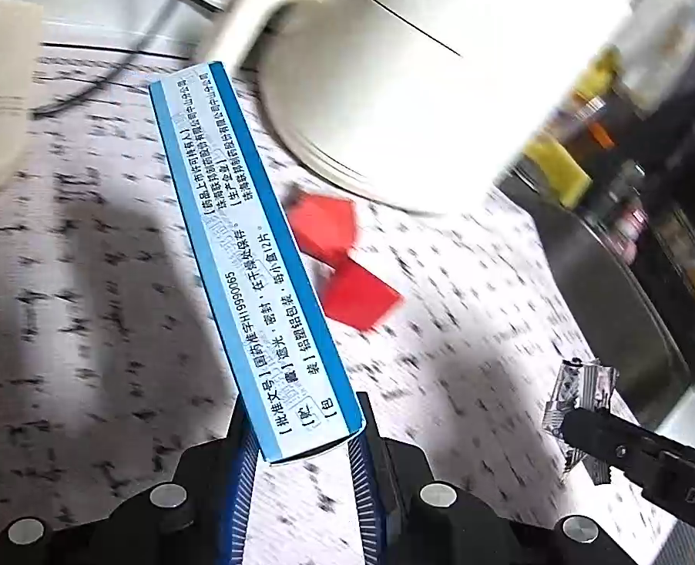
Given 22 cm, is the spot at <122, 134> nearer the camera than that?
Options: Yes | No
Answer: No
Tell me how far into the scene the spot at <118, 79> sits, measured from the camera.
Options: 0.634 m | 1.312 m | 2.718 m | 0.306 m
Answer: 0.306 m
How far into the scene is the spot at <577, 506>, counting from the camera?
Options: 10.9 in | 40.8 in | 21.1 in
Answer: 10.9 in
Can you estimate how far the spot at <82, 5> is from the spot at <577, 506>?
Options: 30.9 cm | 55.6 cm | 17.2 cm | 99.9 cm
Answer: 55.6 cm
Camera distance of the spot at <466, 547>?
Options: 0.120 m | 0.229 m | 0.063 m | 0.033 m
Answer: 0.063 m
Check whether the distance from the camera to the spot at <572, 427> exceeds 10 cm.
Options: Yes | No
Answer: Yes
